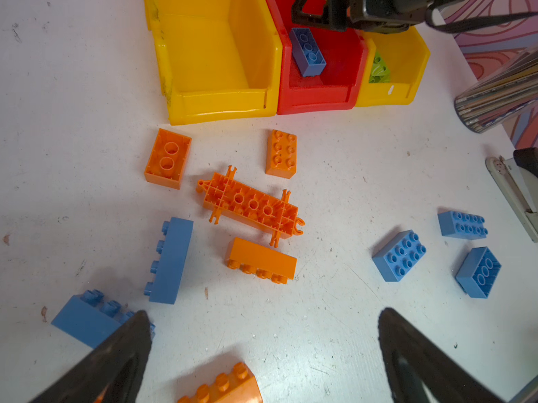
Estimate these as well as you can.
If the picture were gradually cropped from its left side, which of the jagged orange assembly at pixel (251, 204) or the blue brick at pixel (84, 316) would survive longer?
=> the jagged orange assembly
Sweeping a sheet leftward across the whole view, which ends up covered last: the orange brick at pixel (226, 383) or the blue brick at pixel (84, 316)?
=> the blue brick
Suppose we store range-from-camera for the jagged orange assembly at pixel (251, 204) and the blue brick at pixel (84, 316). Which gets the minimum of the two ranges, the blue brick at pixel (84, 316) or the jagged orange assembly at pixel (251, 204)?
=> the blue brick
